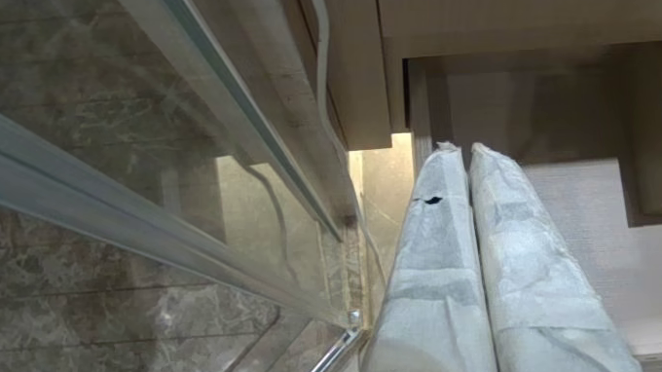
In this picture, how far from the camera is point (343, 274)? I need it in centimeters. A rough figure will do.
About 89 centimeters from the camera.
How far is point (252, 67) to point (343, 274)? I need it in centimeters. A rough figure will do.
Estimated: 52 centimeters.
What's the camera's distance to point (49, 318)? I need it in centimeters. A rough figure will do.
About 90 centimeters from the camera.
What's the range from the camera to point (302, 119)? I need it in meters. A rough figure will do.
It's about 0.52 meters away.
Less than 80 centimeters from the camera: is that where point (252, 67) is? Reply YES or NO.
YES
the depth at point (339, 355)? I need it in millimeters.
863 millimeters.
